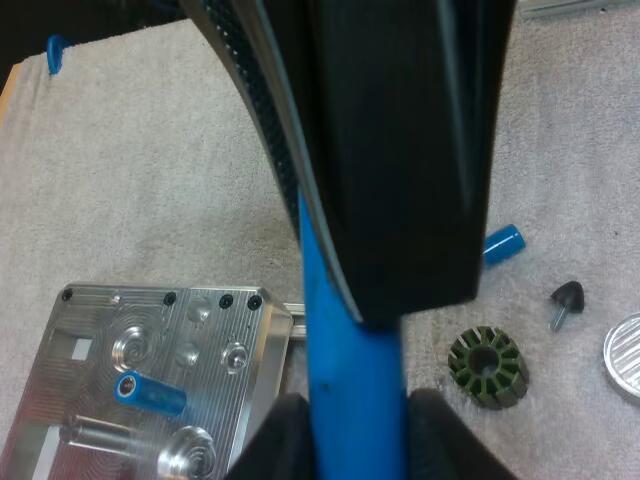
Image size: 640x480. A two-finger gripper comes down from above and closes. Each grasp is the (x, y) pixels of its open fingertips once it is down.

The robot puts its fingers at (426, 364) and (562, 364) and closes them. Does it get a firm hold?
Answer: Yes

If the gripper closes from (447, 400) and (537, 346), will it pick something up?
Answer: Yes

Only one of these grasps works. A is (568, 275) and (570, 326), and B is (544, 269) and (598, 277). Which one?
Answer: A

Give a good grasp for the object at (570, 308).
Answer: [[535, 304], [602, 297]]

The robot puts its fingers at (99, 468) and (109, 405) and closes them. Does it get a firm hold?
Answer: Yes

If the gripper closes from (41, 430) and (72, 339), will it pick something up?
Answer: No

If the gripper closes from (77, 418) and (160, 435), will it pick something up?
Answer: No

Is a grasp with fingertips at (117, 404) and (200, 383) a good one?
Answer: Yes

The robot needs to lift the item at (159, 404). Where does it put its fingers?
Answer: [[144, 430], [171, 365]]

